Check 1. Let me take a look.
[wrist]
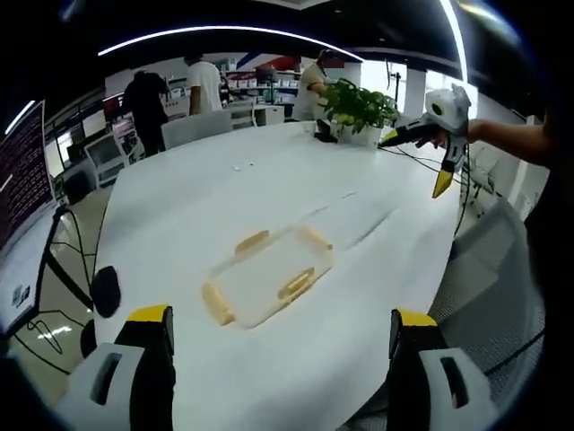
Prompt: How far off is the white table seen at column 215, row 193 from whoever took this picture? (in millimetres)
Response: 451

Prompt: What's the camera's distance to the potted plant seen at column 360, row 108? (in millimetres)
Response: 698

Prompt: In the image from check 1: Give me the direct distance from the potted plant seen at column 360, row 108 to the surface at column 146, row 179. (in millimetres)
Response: 936

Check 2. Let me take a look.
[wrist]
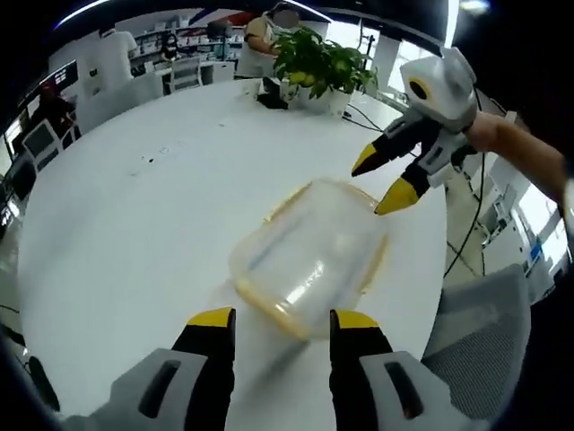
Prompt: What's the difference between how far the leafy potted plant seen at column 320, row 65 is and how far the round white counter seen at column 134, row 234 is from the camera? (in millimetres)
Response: 242

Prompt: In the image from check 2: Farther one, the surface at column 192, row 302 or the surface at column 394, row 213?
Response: surface at column 394, row 213

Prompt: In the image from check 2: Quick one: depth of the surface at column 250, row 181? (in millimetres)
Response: 311

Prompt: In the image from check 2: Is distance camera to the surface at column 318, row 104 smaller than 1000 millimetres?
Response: Yes.

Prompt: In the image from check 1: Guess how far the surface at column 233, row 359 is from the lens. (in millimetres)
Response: 169

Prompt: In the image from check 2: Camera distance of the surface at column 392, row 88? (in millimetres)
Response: 3479

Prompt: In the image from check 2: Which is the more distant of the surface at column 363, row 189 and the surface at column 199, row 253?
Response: surface at column 363, row 189

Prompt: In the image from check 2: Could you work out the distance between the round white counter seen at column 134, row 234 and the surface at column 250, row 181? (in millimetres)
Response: 205

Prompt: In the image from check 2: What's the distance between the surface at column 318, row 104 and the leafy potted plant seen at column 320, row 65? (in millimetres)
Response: 154

